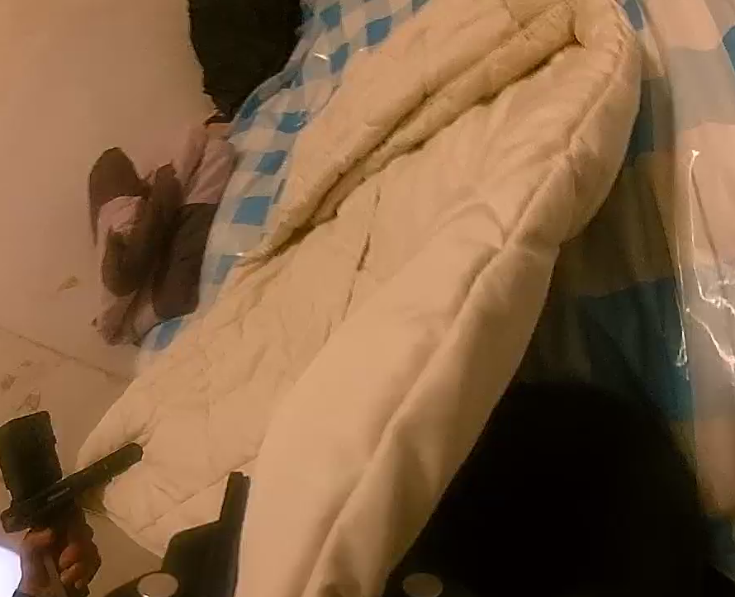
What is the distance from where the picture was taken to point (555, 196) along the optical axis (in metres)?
0.147

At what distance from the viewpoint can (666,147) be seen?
172 millimetres

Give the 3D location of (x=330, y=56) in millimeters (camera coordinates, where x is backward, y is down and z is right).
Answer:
(-867, -449, -53)

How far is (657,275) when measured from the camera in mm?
169

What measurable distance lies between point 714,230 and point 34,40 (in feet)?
4.426

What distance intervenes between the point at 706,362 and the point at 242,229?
28.43 inches

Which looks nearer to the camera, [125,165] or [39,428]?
[39,428]

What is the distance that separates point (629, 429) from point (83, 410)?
1000mm

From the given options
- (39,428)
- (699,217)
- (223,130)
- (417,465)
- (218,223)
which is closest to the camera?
(417,465)

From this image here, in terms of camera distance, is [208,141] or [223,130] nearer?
[208,141]

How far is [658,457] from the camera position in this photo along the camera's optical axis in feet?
0.487

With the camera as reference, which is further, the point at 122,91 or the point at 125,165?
the point at 122,91

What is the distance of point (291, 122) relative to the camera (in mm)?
892

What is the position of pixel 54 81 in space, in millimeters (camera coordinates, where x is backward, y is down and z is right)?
(-946, -537, -694)

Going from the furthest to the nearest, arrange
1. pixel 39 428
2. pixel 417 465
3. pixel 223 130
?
pixel 223 130
pixel 39 428
pixel 417 465

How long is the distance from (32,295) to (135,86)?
546 mm

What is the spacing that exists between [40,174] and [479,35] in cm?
98.2

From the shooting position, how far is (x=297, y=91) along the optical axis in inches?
35.47

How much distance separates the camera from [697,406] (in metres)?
0.148

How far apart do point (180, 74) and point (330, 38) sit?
446 mm

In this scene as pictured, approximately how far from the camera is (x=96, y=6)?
1.020m

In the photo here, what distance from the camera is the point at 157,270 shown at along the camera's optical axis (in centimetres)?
76.1

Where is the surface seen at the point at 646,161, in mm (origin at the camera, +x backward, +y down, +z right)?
(-180, -58, 114)
